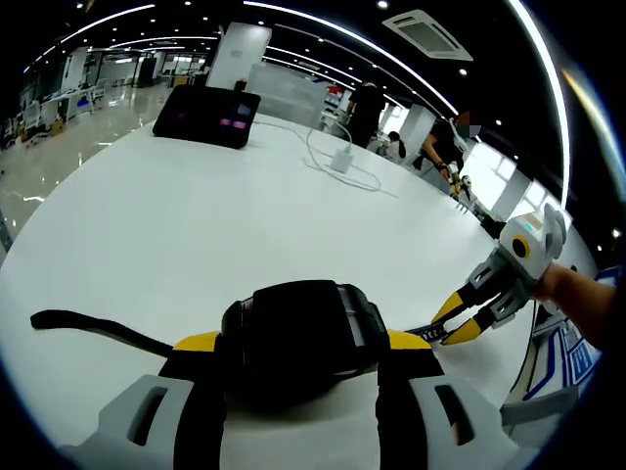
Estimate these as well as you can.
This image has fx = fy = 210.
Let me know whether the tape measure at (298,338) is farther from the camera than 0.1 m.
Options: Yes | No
No
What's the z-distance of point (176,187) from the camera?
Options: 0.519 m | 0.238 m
0.238 m
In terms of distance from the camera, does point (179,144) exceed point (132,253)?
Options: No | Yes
Yes
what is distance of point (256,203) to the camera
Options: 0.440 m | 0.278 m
0.278 m
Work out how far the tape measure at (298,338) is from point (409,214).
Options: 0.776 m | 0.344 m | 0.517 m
0.517 m
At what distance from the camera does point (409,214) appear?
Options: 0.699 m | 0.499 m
0.499 m
